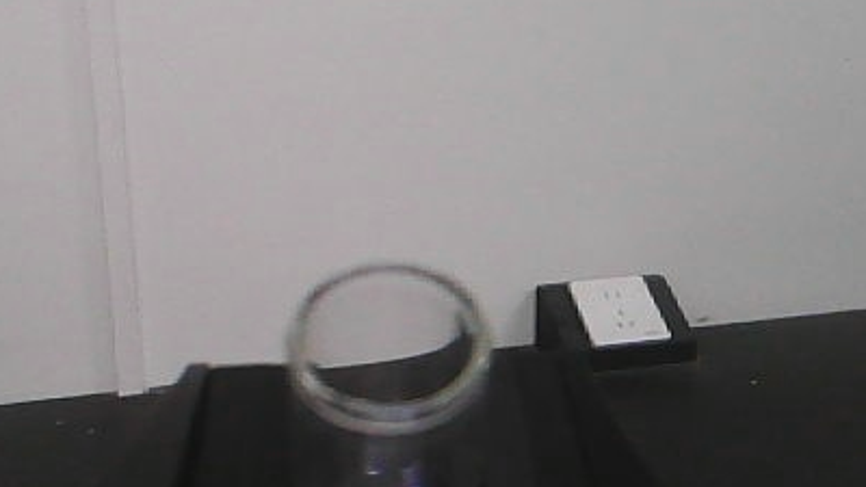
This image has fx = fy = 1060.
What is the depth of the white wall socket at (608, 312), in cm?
114.4
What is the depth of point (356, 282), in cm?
10.9
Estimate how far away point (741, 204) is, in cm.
117.9
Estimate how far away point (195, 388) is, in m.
0.111
